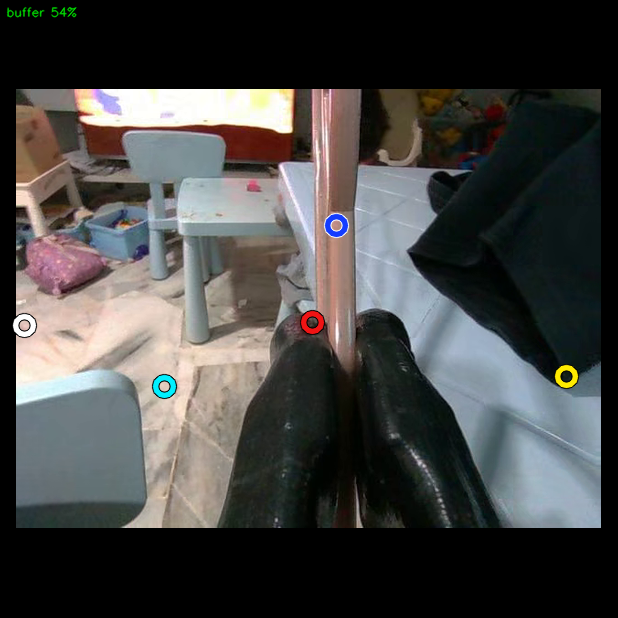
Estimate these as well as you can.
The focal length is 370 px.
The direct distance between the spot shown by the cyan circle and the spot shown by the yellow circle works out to 109.5 cm.
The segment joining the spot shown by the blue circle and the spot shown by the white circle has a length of 155.3 cm.
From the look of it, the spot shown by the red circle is 8.9 cm from the camera.
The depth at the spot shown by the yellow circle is 18.9 cm.
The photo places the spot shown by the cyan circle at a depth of 110.1 cm.
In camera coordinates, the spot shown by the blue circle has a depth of 9.0 cm.
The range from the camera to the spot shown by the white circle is 127.3 cm.
